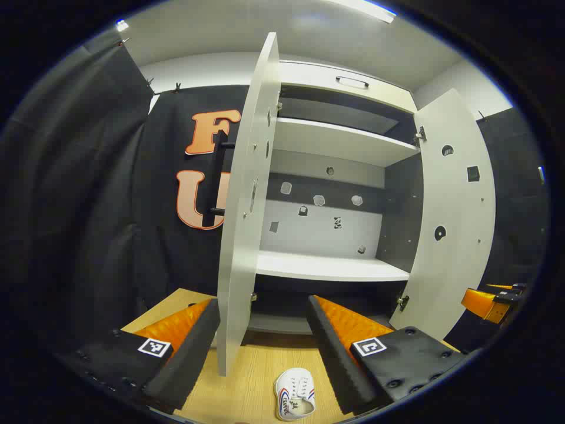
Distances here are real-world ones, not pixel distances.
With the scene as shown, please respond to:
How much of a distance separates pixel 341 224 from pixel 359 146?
337mm

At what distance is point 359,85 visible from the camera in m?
0.511

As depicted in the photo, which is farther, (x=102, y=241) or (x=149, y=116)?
(x=149, y=116)

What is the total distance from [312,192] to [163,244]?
0.724 meters

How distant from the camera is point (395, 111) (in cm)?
54.1

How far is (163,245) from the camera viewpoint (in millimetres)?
753

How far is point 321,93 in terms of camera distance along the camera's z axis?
21.31 inches

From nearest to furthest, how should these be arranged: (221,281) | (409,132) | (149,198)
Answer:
(221,281)
(409,132)
(149,198)

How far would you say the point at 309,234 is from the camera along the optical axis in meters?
0.692

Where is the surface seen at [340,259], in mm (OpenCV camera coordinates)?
(209, 188, 628)

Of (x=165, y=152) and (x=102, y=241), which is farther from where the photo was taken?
(x=165, y=152)

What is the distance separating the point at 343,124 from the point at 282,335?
988mm

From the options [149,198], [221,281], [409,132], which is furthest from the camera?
[149,198]

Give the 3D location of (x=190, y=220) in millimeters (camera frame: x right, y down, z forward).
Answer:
(-403, 42, 761)

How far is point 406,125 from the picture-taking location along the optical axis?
54.9cm

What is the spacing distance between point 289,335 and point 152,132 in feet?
4.127

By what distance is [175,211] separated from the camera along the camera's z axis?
0.763 m

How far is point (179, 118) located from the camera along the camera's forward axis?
79.4 centimetres

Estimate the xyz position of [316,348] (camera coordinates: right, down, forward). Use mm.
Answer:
(127, 503, 457)

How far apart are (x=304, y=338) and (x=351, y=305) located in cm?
21.4

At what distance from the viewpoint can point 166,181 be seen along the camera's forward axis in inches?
30.10

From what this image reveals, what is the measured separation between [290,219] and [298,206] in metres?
0.060
